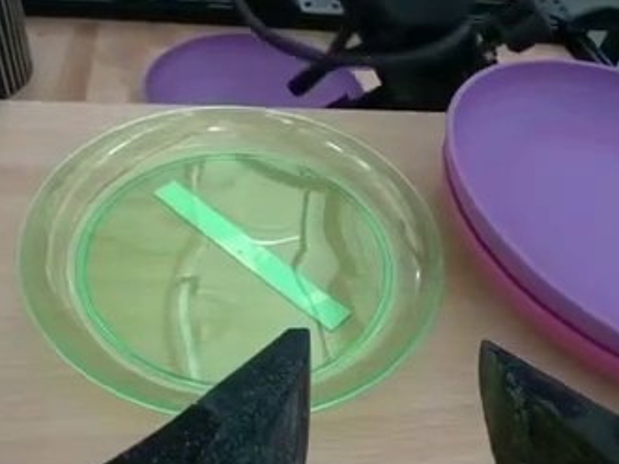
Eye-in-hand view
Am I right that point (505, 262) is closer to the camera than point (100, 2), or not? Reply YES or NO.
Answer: YES.
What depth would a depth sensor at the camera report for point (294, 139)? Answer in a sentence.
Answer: The camera is 27.5 cm from point (294, 139).
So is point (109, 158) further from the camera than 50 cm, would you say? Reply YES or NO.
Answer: NO.
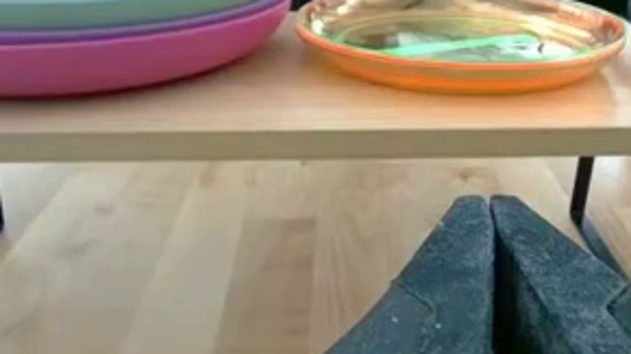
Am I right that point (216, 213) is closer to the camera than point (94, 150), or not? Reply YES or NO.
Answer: NO.
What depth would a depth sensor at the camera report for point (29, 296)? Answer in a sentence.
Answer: The camera is 43.6 cm from point (29, 296).
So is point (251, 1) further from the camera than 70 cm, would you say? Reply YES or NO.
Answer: NO.
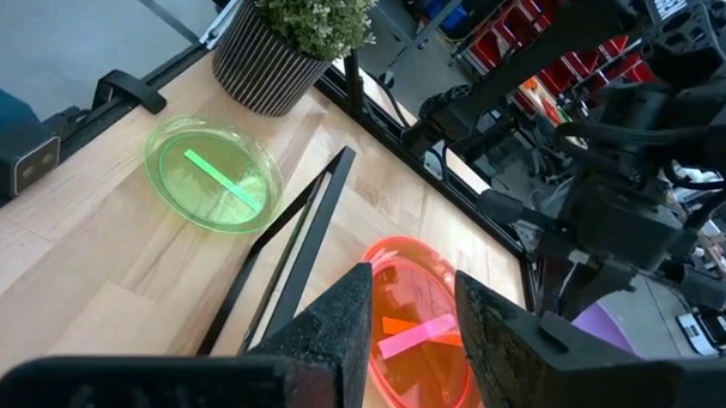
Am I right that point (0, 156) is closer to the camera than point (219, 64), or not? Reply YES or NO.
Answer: YES.
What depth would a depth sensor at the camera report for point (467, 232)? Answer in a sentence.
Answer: The camera is 74.2 cm from point (467, 232).
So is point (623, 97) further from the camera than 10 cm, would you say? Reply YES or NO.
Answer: YES.
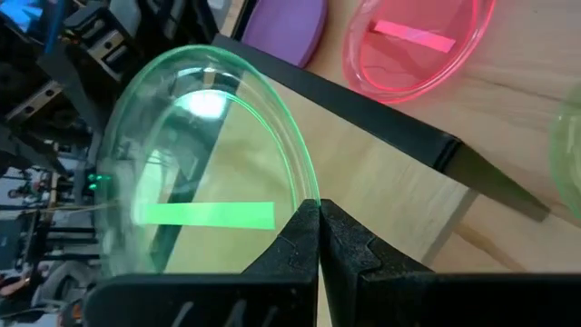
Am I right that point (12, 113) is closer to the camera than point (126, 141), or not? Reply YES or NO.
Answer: NO.
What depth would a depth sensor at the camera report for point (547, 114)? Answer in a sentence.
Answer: The camera is 21.1 cm from point (547, 114).
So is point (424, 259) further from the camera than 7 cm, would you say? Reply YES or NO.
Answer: YES.
